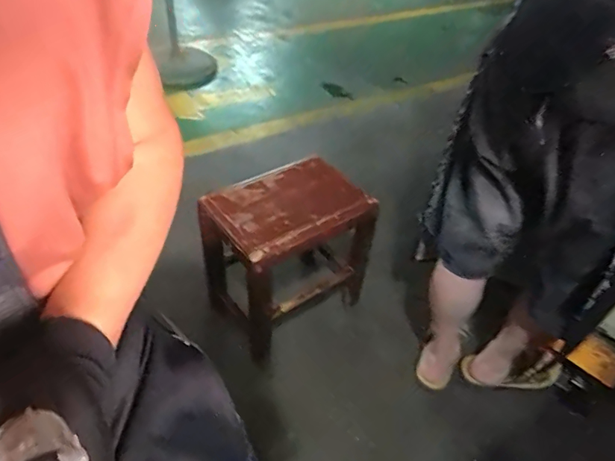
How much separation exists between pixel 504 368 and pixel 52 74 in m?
1.183

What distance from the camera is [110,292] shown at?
28.9cm

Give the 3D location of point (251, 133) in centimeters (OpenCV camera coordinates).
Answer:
(-25.6, -44.3, 204.8)

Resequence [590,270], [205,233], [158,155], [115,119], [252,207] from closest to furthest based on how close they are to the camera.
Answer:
[115,119] < [158,155] < [590,270] < [252,207] < [205,233]

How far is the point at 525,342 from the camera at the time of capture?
1032 mm

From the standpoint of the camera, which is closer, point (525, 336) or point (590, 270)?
point (590, 270)

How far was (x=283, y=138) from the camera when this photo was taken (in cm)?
219.5

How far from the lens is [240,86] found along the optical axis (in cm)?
229.9

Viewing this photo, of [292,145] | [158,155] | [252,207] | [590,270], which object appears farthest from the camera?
[292,145]

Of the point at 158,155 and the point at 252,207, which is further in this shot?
the point at 252,207

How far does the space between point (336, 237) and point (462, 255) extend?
1.120 feet

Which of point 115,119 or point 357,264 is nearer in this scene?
point 115,119

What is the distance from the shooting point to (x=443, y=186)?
0.929m

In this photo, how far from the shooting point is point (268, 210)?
1.026m

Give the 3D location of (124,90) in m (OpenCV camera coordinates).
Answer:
(-0.111, -0.085, 0.274)

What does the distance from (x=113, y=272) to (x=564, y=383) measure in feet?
4.212

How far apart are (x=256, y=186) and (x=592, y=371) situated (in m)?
0.966

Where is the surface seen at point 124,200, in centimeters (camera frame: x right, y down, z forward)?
(-12.8, -2.1, 31.5)

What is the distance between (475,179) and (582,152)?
0.193 metres

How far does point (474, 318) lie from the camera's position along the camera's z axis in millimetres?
1176

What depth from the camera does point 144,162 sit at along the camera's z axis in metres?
0.343

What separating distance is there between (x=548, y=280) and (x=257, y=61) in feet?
6.855

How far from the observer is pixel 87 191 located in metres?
0.286
